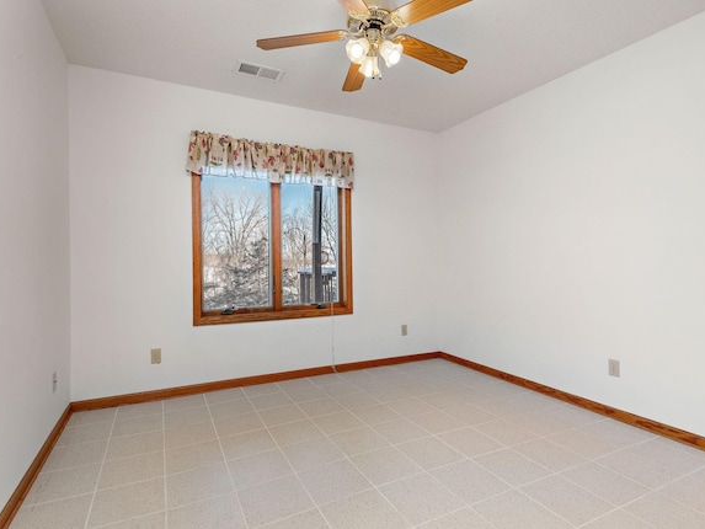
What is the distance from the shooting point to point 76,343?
2969 millimetres

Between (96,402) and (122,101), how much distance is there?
2.34 metres

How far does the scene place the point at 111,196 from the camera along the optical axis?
10.1ft

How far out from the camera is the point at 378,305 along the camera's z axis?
13.8 feet

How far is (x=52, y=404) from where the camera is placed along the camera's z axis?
8.12ft

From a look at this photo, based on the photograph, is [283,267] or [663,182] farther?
[283,267]

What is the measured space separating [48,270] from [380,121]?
317 cm

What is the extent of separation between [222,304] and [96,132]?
1.67 metres

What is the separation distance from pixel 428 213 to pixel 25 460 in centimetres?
389

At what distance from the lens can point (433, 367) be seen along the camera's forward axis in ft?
13.6

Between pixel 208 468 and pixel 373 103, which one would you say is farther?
pixel 373 103

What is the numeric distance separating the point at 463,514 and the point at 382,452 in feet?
2.15

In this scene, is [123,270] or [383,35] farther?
[123,270]

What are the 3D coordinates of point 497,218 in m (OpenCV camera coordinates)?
(1.40, -0.45, 3.77)

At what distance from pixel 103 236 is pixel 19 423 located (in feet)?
5.05

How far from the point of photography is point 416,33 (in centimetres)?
252

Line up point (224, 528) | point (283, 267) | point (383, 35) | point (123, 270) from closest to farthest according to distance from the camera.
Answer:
1. point (224, 528)
2. point (383, 35)
3. point (123, 270)
4. point (283, 267)

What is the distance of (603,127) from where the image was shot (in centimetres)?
283

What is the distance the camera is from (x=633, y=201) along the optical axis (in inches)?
105

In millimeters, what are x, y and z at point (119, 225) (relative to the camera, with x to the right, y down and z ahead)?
(-1821, -305, 3107)

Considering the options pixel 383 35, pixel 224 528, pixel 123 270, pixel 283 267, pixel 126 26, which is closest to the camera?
pixel 224 528

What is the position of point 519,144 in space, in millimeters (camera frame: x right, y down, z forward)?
(1509, -1081, 3513)

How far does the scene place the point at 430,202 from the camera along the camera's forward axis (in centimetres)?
452
